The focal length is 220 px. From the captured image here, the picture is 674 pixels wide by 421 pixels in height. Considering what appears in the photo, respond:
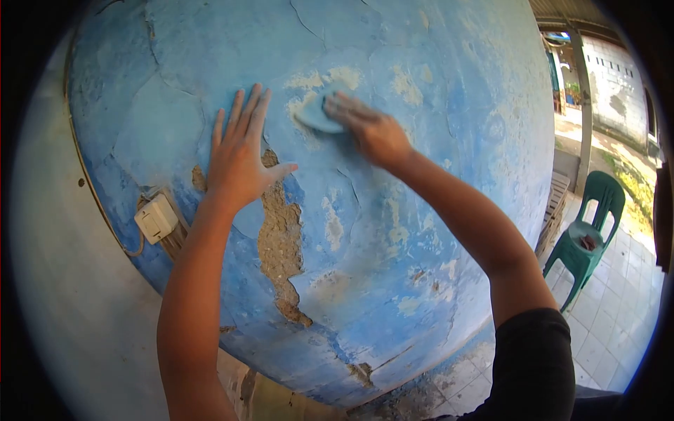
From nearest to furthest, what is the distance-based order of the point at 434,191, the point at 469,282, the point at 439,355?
1. the point at 434,191
2. the point at 469,282
3. the point at 439,355

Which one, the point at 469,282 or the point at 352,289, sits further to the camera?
the point at 469,282

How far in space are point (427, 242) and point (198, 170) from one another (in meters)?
0.536

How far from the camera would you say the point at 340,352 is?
0.607 meters

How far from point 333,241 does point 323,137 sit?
0.662 feet

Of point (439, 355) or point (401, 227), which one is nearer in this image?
point (401, 227)

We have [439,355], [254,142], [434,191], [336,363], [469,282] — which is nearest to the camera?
[254,142]

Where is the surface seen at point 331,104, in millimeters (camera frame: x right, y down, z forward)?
(-15, -180, 312)

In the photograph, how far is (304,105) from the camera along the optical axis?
307 millimetres

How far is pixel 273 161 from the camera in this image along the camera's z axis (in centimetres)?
32.8

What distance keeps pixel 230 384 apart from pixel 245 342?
5.70 inches

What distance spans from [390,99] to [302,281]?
15.86 inches

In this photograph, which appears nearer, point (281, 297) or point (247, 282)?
point (247, 282)

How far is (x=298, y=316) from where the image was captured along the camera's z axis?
18.78 inches

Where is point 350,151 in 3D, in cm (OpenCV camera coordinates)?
(1.7, -11.5, 36.5)

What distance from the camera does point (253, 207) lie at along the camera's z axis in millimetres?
345

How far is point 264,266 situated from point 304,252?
0.084 m

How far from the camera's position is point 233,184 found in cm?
25.1

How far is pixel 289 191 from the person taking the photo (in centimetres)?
35.7

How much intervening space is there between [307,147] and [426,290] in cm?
55.6

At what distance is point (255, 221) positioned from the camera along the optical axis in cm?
35.5

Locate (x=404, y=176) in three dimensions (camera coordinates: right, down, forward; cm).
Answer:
(9.8, -6.2, 32.1)

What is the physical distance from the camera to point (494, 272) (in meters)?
0.245
